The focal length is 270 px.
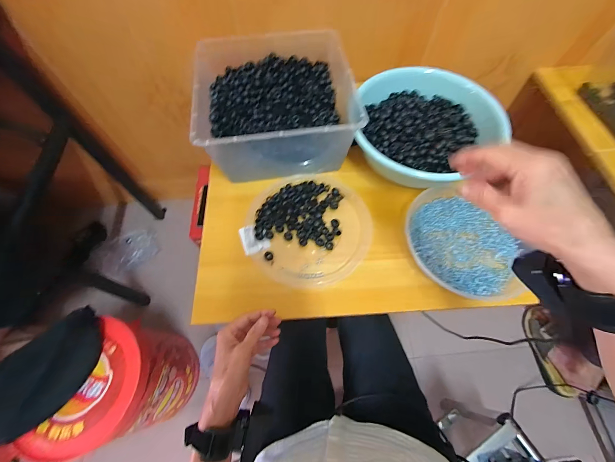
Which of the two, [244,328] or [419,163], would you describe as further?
[419,163]

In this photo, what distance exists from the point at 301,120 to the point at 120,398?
0.685m

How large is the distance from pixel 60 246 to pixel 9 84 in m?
0.535

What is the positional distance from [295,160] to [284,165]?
25 mm

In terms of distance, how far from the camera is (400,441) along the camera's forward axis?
38.1 centimetres

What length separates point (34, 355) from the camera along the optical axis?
0.492 meters

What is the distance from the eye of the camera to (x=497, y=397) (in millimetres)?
838

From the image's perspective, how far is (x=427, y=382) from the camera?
0.853 m

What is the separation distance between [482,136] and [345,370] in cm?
54.4

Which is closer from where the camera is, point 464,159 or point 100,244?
point 464,159

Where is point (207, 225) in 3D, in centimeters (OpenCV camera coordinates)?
(-19.5, -1.2, 52.7)

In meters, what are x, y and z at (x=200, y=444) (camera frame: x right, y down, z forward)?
(-0.124, 0.245, 0.311)

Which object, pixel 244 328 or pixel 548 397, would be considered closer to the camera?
pixel 244 328

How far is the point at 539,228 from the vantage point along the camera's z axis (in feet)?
0.724

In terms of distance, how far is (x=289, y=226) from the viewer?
0.522m

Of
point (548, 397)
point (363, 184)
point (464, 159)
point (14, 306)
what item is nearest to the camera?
point (464, 159)

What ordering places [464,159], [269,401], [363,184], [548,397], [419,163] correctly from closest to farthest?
[464,159], [269,401], [419,163], [363,184], [548,397]

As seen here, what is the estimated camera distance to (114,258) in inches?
39.37

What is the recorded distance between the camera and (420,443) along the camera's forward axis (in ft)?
1.306

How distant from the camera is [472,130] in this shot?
1.888 ft

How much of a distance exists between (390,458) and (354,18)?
776mm

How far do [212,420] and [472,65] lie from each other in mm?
943

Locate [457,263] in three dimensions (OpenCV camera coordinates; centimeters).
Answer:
(26.9, 5.9, 48.7)
